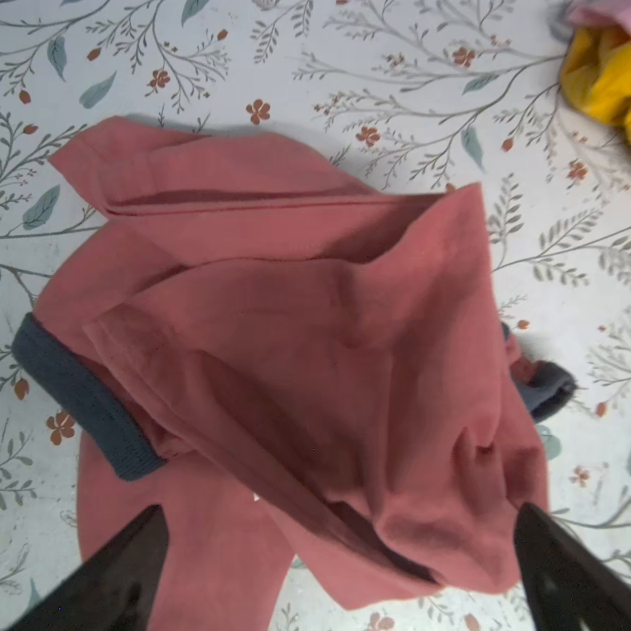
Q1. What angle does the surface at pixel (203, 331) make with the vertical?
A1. approximately 78 degrees

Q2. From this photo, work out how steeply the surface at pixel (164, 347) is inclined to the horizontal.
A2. approximately 40 degrees

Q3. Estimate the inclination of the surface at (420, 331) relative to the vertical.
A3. approximately 48 degrees

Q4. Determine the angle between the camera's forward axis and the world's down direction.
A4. approximately 13 degrees

